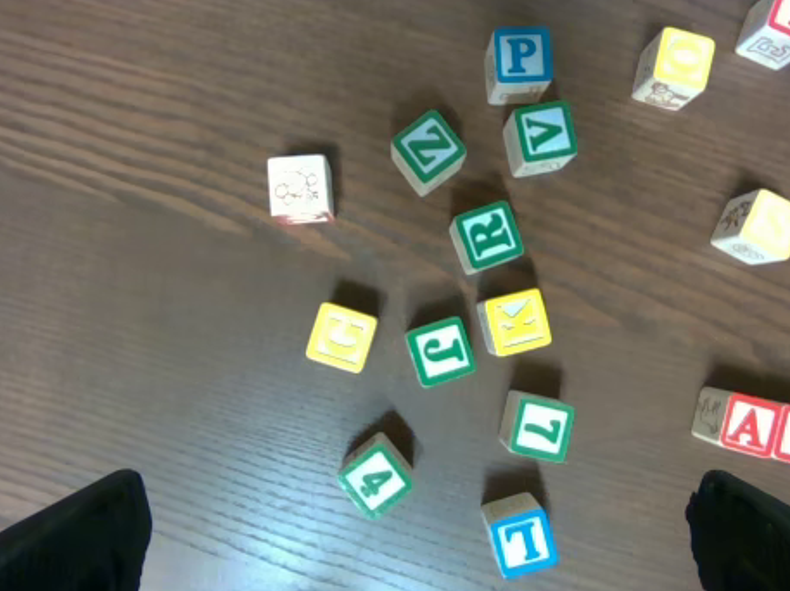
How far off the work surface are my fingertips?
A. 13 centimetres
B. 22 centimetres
B

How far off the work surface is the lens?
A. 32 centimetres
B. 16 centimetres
A

